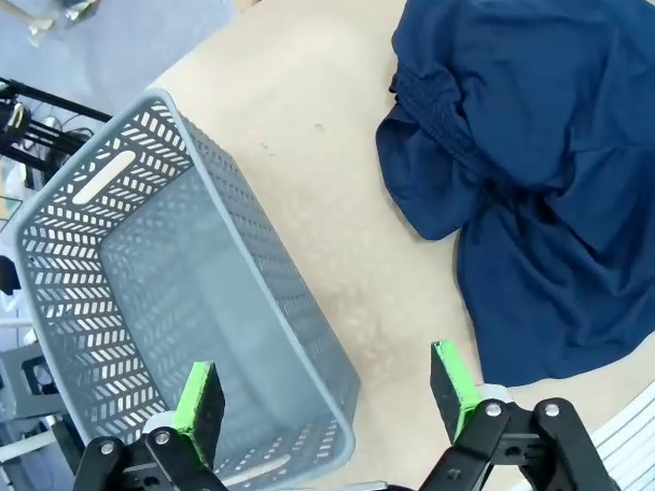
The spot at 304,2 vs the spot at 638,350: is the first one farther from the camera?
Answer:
yes
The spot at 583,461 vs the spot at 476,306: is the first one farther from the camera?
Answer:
no
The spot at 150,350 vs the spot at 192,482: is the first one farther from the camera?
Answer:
yes
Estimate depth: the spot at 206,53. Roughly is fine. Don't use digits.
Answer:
four hundred four millimetres
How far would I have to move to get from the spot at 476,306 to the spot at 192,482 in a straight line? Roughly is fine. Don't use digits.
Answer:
two hundred seventy-seven millimetres
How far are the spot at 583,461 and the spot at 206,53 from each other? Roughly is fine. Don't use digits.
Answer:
four hundred eighty millimetres
